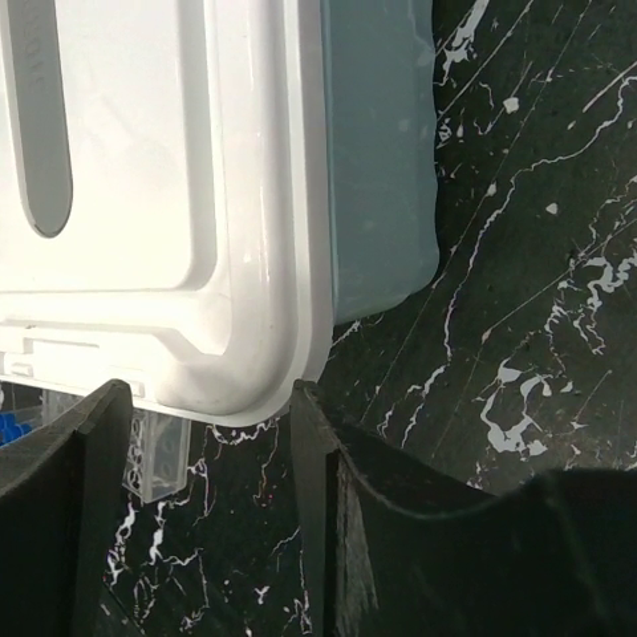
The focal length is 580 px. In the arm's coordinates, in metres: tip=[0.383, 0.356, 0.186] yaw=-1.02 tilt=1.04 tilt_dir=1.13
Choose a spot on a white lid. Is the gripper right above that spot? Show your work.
White lid: pixel (167, 299)
Spot straight below the gripper: (233, 387)
Error right in the image ≈ -0.025 m
Error up in the image ≈ 0.024 m
Image right, in the arm's axes = (cos(yaw), sin(yaw)) = (cos(-1.02), sin(-1.02)) = (0.523, -0.852)
Image up, in the arm's axes = (-sin(yaw), cos(yaw)) = (0.852, 0.523)
Move = error right × image right + error up × image up = -0.025 × (0.523, -0.852) + 0.024 × (0.852, 0.523) = (0.007, 0.034) m
New position = tip + move = (0.383, 0.356) + (0.007, 0.034) = (0.390, 0.390) m
Distance to move = √(0.007² + 0.034²) = 0.035 m
Lined up (within 0.02 m)? 0.035 ≥ 0.02, so no
